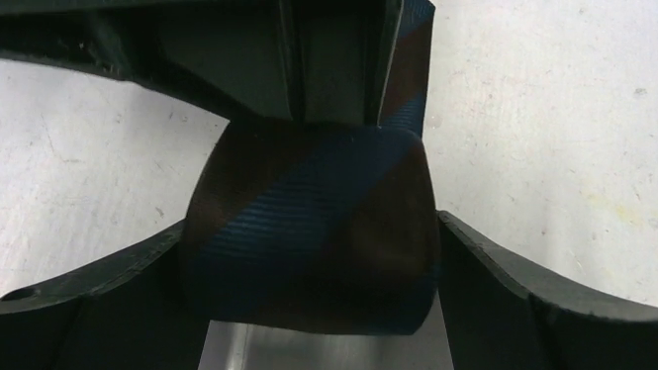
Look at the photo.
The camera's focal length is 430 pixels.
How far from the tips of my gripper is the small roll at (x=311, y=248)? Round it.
6 cm.

